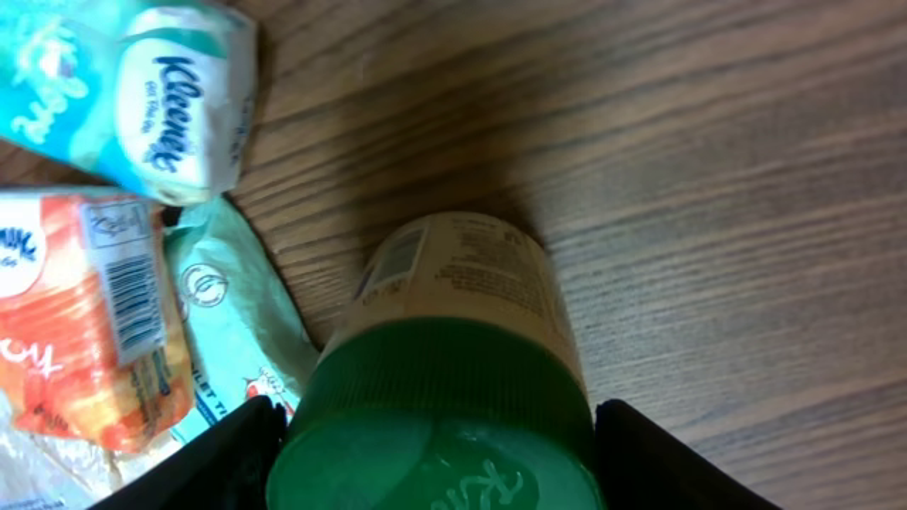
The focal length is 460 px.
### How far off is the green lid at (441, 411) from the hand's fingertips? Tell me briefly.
Right now, the green lid at (441, 411) is 2.8 cm from the gripper tips.

